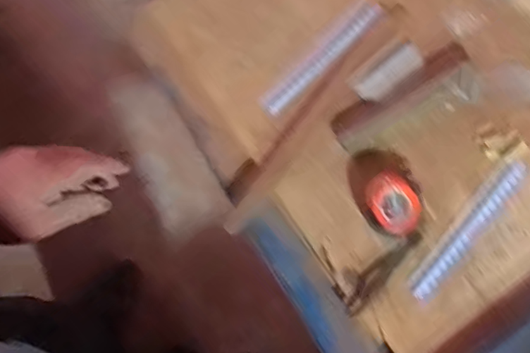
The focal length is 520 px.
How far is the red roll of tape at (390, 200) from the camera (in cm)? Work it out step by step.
Edges: (393, 171), (393, 236)
True size ≈ 7.1 cm
Size in pixels = 236 - 171 = 65 px
Distance from the camera = focal length × true size / size in pixels = 520 × 7.1 / 65 = 56.8 cm
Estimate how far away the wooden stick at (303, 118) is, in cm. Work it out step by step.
Edges: (396, 5), (224, 226)
True size ≈ 33.2 cm
Size in pixels = √((396 - 224)² + (226 - 5)²) = 280 px
Distance from the camera = focal length × true size / size in pixels = 520 × 33.2 / 280 = 61.7 cm
